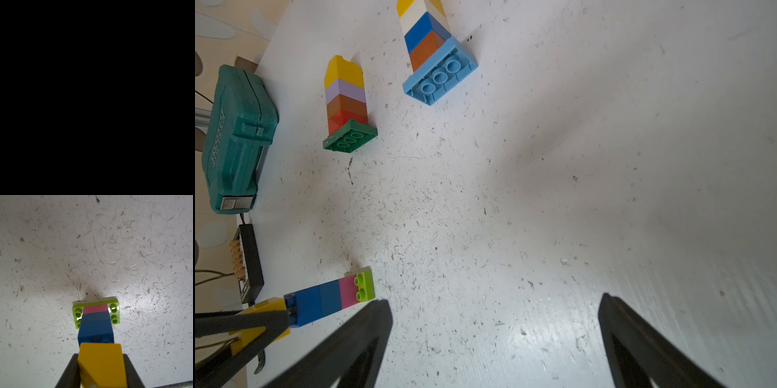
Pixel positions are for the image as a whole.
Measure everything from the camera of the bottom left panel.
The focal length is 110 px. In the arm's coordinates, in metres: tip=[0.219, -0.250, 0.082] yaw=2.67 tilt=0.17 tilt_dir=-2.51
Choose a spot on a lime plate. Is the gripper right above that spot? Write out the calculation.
Lime plate: pixel (114, 307)
Spot straight below the gripper: (96, 316)
Gap right in the image ≈ 0.024 m
Gap up in the image ≈ 0.017 m
Image right, in the arm's axes = (cos(yaw), sin(yaw)) = (cos(2.67), sin(2.67)) = (-0.891, 0.454)
Image up, in the arm's axes = (-sin(yaw), cos(yaw)) = (-0.454, -0.891)
Move = gap right × image right + gap up × image up = 0.024 × (-0.891, 0.454) + 0.017 × (-0.454, -0.891) = (-0.029, -0.004) m
Target = tip + move = (0.219, -0.250) + (-0.029, -0.004) = (0.190, -0.254) m
Distance to move = √((-0.029)² + (-0.004)²) = 0.029 m
Lined up (within 0.02 m)? 0.029 ≥ 0.02, so no
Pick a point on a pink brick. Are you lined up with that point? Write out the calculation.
Pink brick: pixel (95, 309)
Spot straight below the gripper: (96, 316)
Gap right in the image ≈ -0.002 m
Gap up in the image ≈ 0.019 m
Image right, in the arm's axes = (cos(yaw), sin(yaw)) = (cos(2.67), sin(2.67)) = (-0.891, 0.454)
Image up, in the arm's axes = (-sin(yaw), cos(yaw)) = (-0.454, -0.891)
Move = gap right × image right + gap up × image up = -0.002 × (-0.891, 0.454) + 0.019 × (-0.454, -0.891) = (-0.007, -0.018) m
Target = tip + move = (0.219, -0.250) + (-0.007, -0.018) = (0.212, -0.268) m
Distance to move = √((-0.007)² + (-0.018)²) = 0.019 m
Lined up (within 0.02 m)? 0.019 < 0.02, so yes
